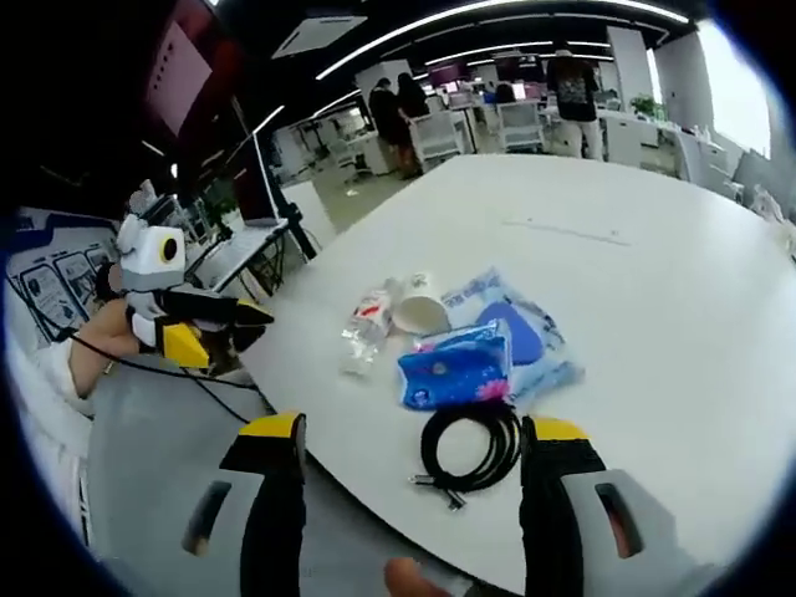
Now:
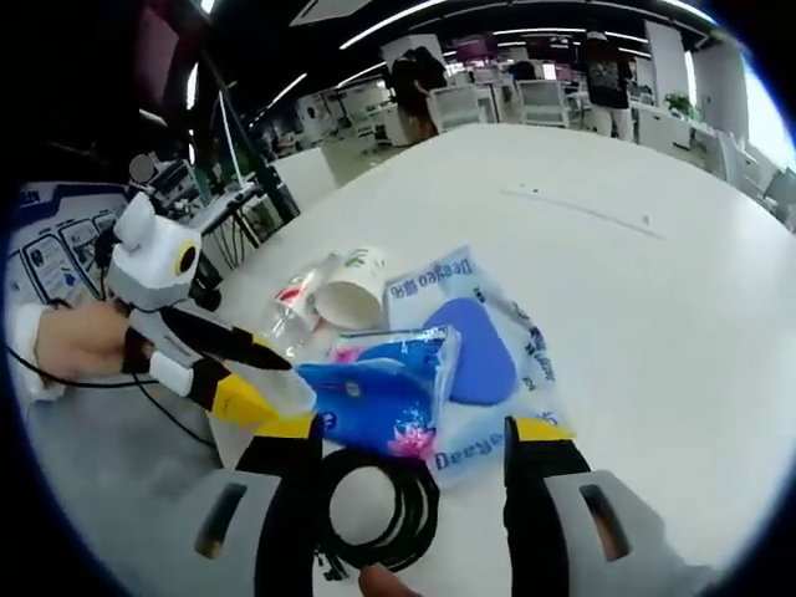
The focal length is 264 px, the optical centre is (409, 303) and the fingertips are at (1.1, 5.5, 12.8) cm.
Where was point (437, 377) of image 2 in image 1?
[504, 344]
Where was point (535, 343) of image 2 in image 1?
[549, 324]
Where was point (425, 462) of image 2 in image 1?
[504, 400]
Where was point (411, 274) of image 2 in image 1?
[456, 290]
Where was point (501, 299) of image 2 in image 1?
[523, 300]
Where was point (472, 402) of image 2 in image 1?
[519, 362]
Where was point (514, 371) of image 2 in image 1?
[540, 342]
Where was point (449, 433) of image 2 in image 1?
[512, 382]
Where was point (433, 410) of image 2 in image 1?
[503, 367]
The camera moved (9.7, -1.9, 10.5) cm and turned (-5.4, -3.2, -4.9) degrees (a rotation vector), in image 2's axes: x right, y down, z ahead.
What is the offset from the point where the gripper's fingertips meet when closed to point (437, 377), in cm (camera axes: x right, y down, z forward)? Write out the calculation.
In image 1: (504, 344)
Lens distortion: too large to triangulate
Depth by eye ≈ 16.3 cm
Right of the camera = (x - centre x) × depth / focal length = (437 - 409) × 16.3 / 264 = 1.7 cm
Down from the camera = (y - centre y) × depth / focal length = (377 - 303) × 16.3 / 264 = 4.6 cm
Offset = (right, down, depth) - fingertips = (1.7, 4.6, 16.3) - (1.1, 5.5, 12.8) = (0.6, -0.9, 3.5) cm
Between the fingers? no
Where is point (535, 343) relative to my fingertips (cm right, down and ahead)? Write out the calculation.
In image 1: (549, 324)
Lens distortion: too large to triangulate
Depth by eye ≈ 20.7 cm
Right of the camera ≈ 10.8 cm
Down from the camera ≈ 3.5 cm
Offset = (right, down, depth) - fingertips = (10.8, 3.5, 20.7) - (1.1, 5.5, 12.8) = (9.7, -2.0, 7.9) cm
Between the fingers? no
